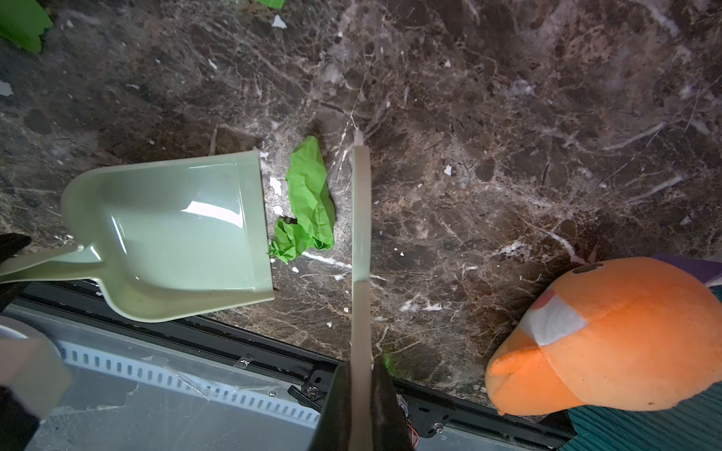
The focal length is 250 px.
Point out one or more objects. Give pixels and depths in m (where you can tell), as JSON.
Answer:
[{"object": "orange fish toy", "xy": [605, 339], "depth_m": 0.174}, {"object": "pale sweeper", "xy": [361, 218]}]

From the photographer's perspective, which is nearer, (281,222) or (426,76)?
(426,76)

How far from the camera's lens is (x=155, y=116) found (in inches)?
7.10

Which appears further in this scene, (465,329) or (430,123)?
(465,329)

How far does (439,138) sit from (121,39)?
8.60 inches

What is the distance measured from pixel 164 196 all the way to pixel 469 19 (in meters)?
0.241

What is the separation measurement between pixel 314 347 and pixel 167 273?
16.1cm

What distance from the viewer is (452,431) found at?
364mm

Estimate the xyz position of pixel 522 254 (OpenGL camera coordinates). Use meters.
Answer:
(0.154, -0.018, -0.237)

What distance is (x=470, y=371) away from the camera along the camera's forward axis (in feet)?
1.012

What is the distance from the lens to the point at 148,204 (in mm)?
191

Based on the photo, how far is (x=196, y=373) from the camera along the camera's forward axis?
298 mm

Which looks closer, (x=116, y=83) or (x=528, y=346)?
(x=116, y=83)

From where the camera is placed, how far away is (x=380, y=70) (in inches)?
6.71

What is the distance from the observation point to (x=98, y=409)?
0.321m

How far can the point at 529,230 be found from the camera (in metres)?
0.226

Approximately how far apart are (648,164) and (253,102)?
30.8cm

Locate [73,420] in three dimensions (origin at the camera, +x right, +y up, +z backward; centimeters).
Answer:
(-37.7, -23.0, -33.3)
